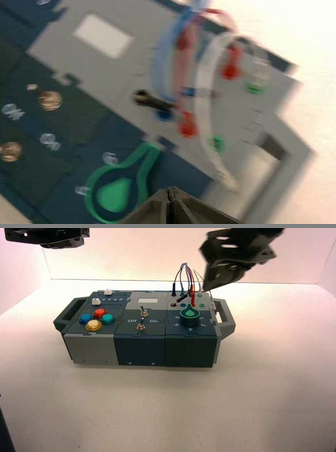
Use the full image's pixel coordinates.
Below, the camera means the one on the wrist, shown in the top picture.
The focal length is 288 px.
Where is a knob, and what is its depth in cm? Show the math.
Pixel: (119, 192)
Edges: (97, 193), (129, 195)
Size in the image = sqrt((129 - 97)^2 + (195 - 193)^2) = 32 px
Actual size: about 2.3 cm
Distance = focal length * actual size / size in the image = 288 * 2.3 / 32 = 20.7 cm
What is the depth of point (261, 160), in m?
0.286
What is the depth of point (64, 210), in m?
0.220
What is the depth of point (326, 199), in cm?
27.5
